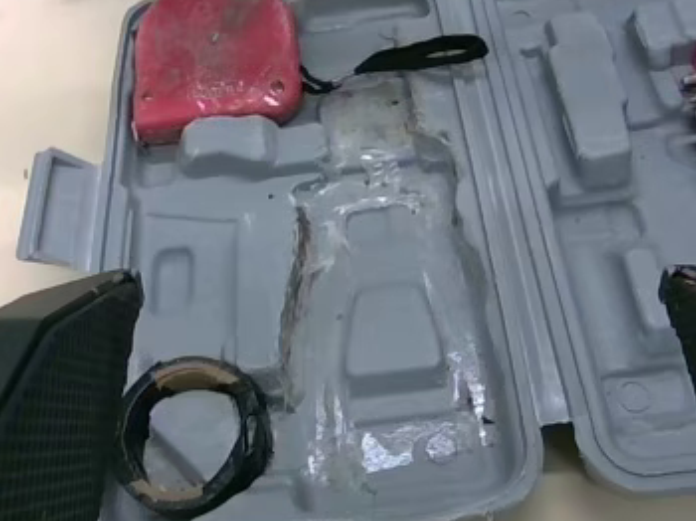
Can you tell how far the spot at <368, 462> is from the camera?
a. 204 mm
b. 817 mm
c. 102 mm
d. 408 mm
a
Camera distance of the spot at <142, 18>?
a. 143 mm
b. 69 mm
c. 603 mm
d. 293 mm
d
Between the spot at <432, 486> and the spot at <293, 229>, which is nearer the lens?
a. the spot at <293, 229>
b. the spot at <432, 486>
b
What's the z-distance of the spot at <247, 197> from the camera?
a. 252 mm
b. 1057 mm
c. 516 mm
a
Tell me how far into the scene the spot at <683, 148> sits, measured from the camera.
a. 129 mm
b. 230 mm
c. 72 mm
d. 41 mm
b
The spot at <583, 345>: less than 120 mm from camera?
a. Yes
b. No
b
